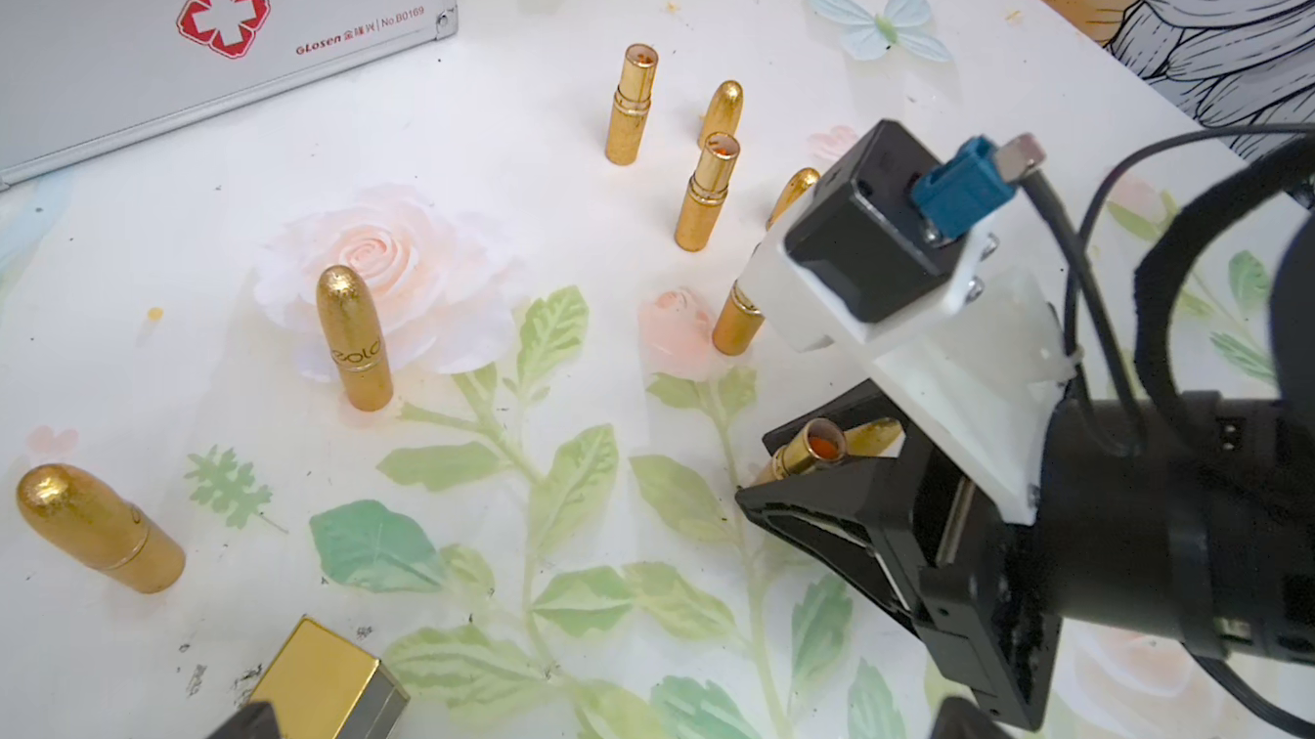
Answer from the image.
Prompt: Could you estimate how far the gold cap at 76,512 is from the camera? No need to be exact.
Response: That's 18cm.

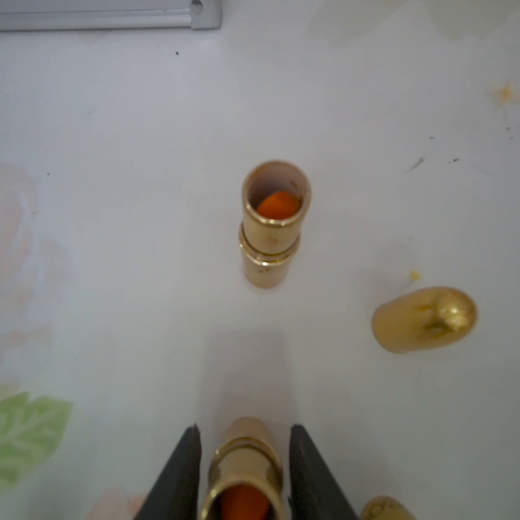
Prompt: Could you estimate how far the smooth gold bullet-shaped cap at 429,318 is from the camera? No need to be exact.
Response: That's 9cm.

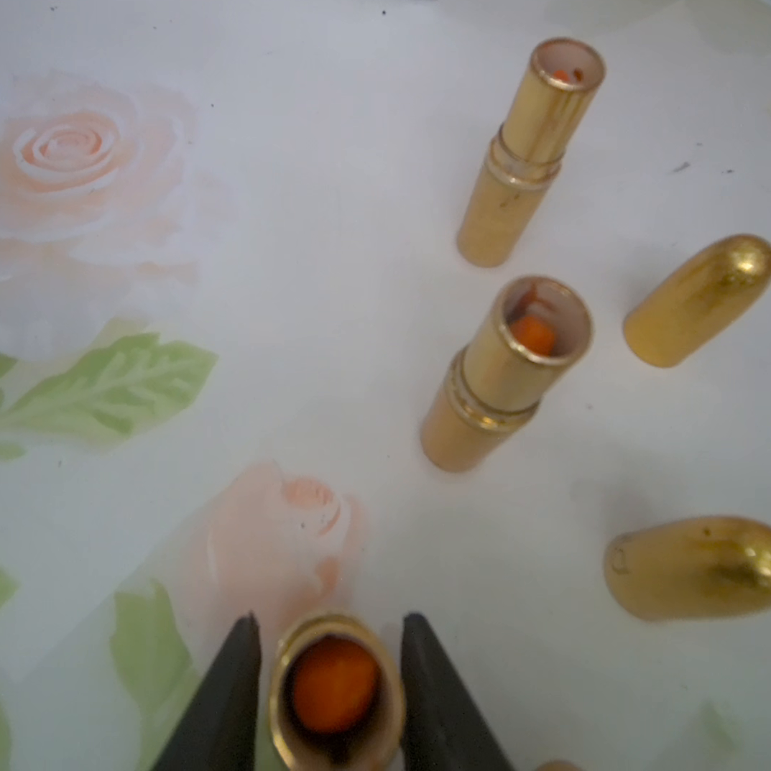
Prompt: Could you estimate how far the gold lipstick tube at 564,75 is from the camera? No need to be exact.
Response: That's 11cm.

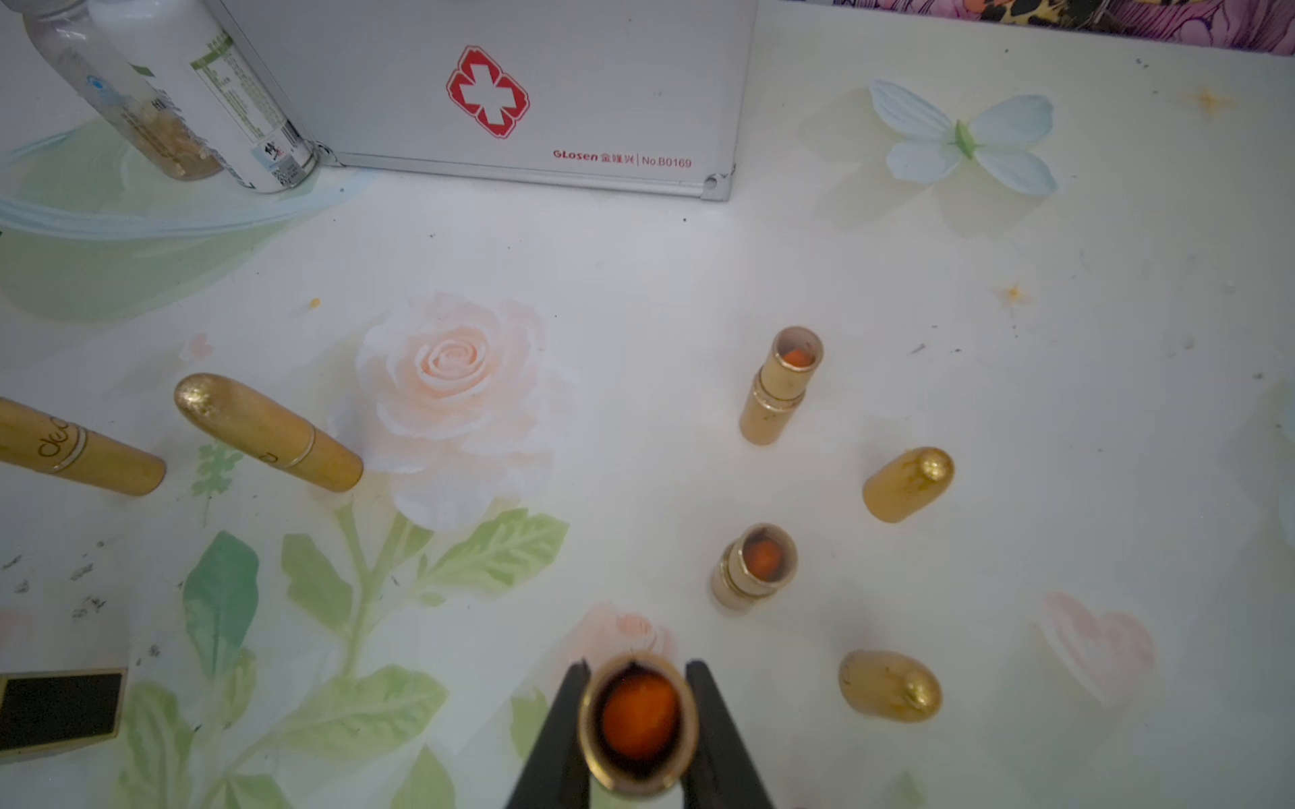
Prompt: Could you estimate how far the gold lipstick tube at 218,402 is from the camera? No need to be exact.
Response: That's 14cm.

